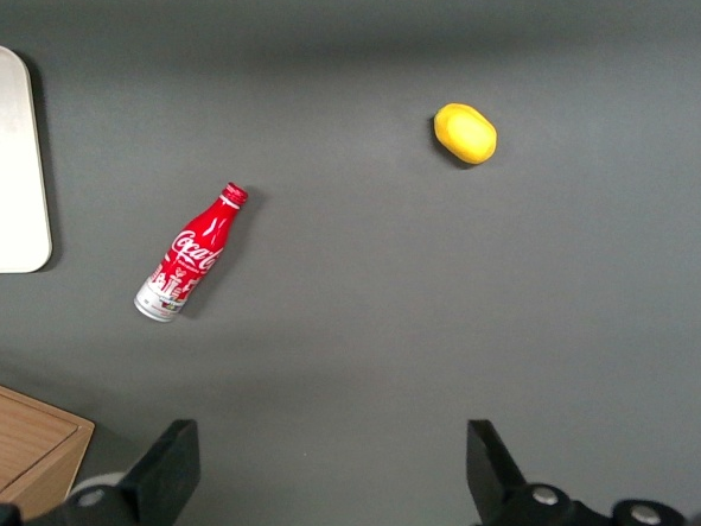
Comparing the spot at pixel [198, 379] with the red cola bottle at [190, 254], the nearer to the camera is the red cola bottle at [190, 254].
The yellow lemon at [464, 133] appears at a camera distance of 53.0 cm.
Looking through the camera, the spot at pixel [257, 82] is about 56.2 cm away.
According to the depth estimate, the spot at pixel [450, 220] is 59.2 cm from the camera.
